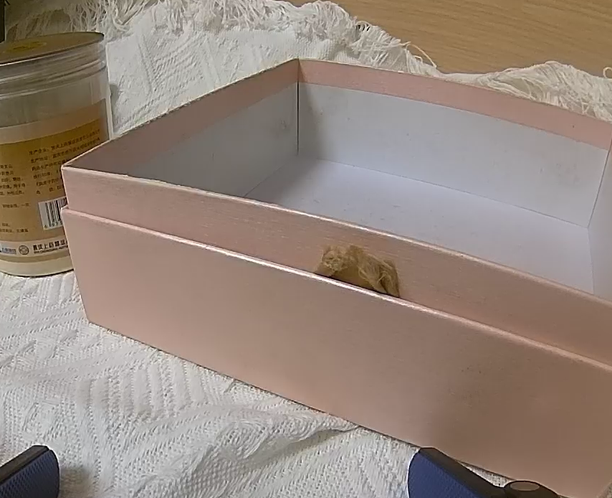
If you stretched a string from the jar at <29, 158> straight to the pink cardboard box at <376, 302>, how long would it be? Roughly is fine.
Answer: They're about 153 millimetres apart.
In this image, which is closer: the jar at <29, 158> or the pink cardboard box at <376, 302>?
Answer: The pink cardboard box, I think.
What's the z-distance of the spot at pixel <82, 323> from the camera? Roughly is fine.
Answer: About 201 millimetres.
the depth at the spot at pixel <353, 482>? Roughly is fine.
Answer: It's roughly 148 millimetres from the lens.
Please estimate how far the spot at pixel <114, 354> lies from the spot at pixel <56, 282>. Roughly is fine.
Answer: ~59 millimetres
